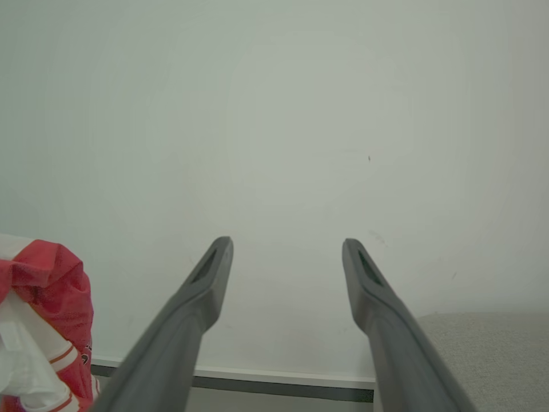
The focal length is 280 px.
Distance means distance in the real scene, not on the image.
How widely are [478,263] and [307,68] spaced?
51.5 cm

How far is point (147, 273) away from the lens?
70.2 centimetres

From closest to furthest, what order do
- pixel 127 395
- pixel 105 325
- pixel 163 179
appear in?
pixel 127 395, pixel 163 179, pixel 105 325

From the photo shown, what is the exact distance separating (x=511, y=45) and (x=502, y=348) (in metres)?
0.493

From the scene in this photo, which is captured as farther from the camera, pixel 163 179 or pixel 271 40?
pixel 163 179

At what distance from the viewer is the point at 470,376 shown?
0.985 ft

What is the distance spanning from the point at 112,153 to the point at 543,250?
0.937 m

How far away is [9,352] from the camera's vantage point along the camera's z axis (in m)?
0.225

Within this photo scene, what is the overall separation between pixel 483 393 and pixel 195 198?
0.594 metres

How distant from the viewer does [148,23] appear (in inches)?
23.16

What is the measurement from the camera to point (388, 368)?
6.3 centimetres

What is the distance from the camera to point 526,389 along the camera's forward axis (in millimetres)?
262

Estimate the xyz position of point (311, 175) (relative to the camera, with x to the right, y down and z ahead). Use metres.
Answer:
(0.074, -0.061, 0.575)

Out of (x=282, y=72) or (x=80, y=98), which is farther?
(x=80, y=98)

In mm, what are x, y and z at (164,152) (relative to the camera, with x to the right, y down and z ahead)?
(-242, -116, 633)

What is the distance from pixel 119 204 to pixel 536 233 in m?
0.901

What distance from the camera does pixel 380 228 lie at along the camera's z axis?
56.4 cm

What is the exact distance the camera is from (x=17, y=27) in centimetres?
64.8

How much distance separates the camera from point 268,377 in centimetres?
67.9

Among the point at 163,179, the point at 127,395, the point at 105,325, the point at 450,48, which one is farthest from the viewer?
the point at 105,325

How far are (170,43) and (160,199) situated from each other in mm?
322

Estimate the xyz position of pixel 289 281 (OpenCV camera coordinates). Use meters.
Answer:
(0.031, 0.174, 0.628)

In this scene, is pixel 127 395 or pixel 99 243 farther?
pixel 99 243
